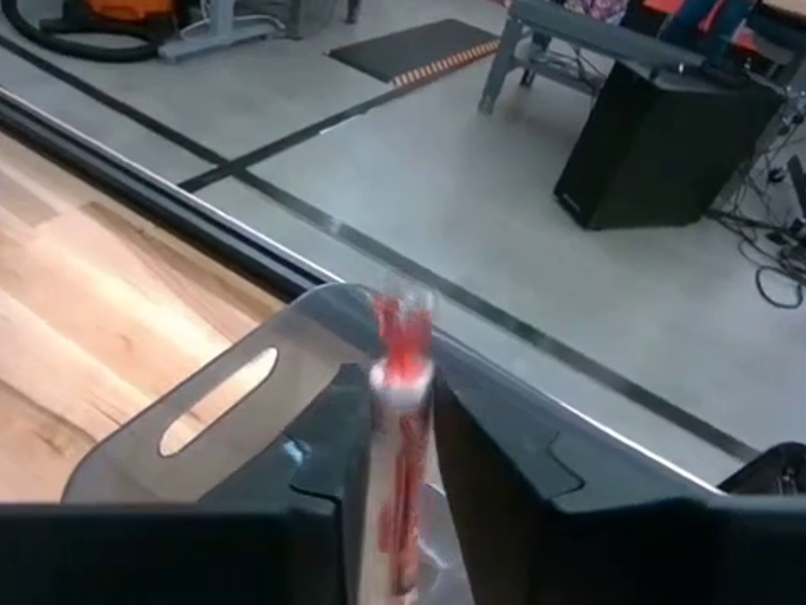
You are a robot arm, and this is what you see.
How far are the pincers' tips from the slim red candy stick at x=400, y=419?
Approximately 0.7 cm
